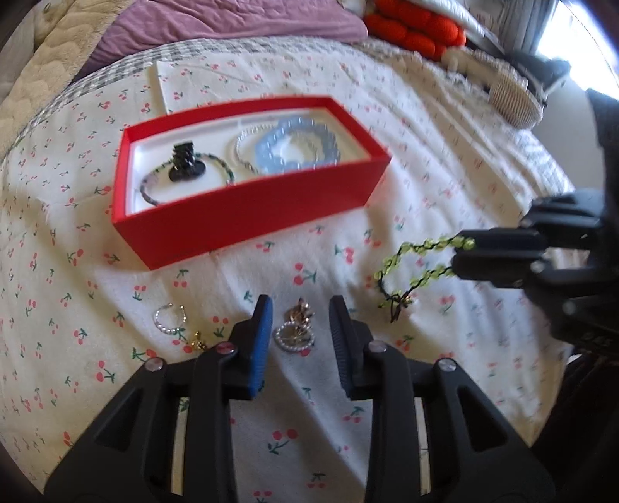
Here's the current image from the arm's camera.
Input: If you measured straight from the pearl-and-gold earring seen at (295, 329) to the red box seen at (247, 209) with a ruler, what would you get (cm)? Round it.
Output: 7 centimetres
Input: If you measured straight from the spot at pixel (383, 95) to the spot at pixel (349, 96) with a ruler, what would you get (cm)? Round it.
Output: 8 centimetres
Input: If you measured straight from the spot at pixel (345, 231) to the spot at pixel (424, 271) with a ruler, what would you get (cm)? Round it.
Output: 7 centimetres
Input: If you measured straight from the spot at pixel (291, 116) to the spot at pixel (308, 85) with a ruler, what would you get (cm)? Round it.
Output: 15 centimetres
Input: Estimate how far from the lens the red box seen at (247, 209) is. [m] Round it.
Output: 0.13 metres
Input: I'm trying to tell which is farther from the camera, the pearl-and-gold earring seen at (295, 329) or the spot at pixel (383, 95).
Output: The spot at pixel (383, 95)
